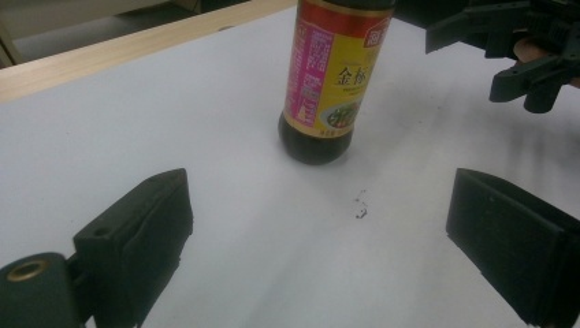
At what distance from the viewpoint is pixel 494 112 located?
0.365 m

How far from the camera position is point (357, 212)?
0.232 metres

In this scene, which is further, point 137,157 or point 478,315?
point 137,157

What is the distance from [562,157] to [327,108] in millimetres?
291

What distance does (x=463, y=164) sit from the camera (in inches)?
11.36

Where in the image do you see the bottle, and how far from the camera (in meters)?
[328, 88], 0.201 meters

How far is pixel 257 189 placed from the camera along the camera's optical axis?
236mm

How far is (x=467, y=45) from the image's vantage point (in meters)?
0.504

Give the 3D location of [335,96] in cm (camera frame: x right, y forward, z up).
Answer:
(3.3, 20.6, 4.7)

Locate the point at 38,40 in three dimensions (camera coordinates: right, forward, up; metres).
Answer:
(-1.338, 1.575, 0.661)

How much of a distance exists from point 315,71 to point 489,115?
0.279 metres

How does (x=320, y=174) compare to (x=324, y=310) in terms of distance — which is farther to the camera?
(x=320, y=174)

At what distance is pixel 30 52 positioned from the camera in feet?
4.910

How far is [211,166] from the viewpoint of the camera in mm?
246

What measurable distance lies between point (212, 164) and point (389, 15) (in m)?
0.168

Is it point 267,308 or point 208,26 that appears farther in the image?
point 208,26

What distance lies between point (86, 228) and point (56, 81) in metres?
0.363

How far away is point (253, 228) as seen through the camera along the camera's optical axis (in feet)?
0.692
